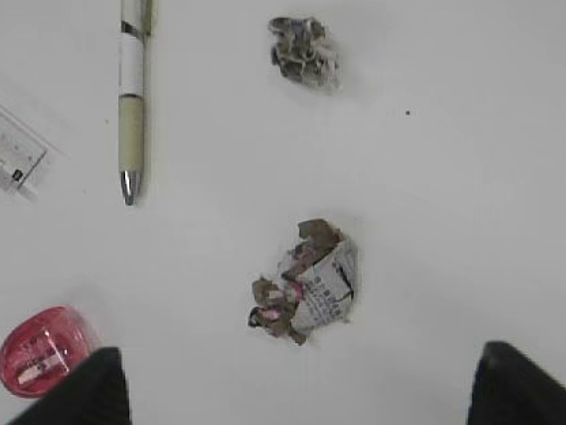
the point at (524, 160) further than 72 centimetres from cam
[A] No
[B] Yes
A
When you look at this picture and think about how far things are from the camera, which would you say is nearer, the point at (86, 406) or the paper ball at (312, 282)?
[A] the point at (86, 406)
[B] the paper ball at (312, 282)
A
